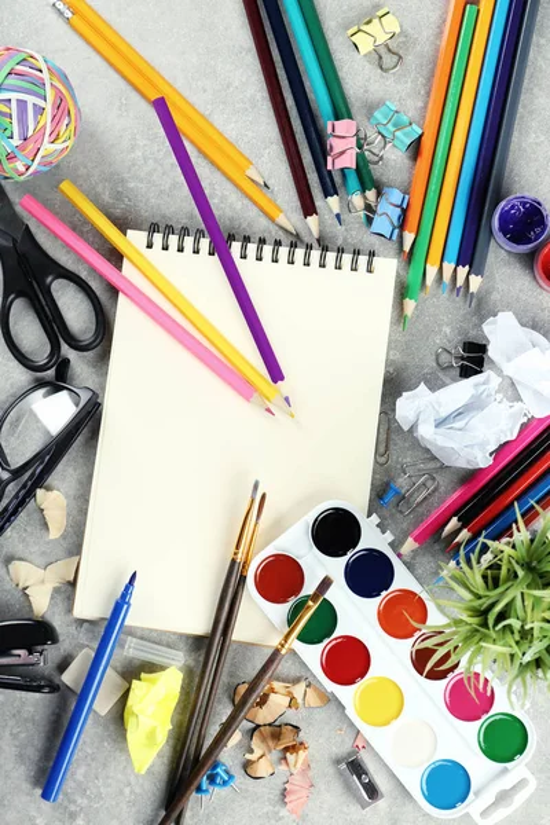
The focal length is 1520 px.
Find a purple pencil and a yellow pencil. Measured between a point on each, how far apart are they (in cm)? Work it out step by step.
Purple pencil: pixel (219, 244), depth ≈ 80.2 cm
Yellow pencil: pixel (182, 124), depth ≈ 82.4 cm
Offset in the image plane ≈ 7.1 cm
Depth offset = 82.4 − 80.2 = 2.2 cm
Total distance = √(offset in the image plane² + depth offset²) = √(7.1² + 2.2²) = 7.4 cm
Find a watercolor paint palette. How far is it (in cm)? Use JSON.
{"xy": [393, 666], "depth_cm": 79.4}
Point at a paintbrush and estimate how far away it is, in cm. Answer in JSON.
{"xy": [222, 649], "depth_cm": 80.3}
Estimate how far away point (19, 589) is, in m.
0.823
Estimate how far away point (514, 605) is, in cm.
72.1
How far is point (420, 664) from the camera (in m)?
0.795
